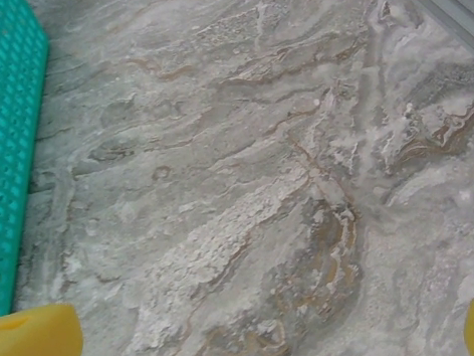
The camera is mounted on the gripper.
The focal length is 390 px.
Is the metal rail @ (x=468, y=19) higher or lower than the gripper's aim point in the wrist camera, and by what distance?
up: 4.9 cm

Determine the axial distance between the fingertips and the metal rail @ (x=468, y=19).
25.3 cm

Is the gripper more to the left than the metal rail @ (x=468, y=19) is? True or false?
true

